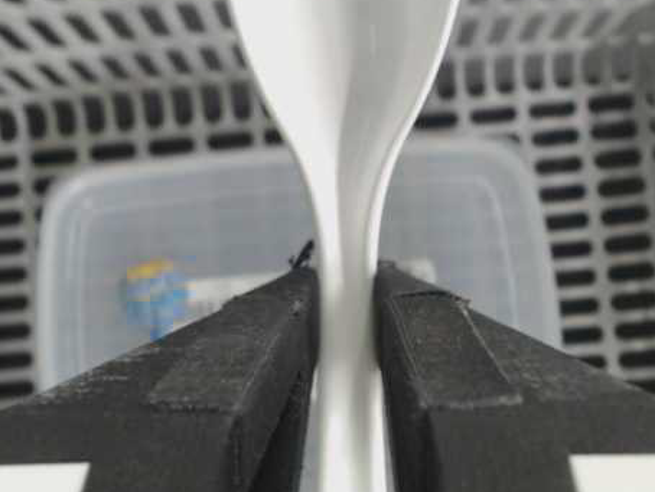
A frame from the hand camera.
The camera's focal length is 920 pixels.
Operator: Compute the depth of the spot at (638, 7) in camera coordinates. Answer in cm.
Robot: Roughly 42.0 centimeters.
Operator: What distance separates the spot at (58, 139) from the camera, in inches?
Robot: Roughly 18.5 inches.
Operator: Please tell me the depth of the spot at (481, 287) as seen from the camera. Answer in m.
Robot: Roughly 0.379 meters.
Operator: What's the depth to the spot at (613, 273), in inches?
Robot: Roughly 18.4 inches.
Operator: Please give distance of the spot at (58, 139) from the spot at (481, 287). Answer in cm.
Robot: Roughly 23.0 centimeters.
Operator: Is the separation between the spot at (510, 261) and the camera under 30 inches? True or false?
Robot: True.
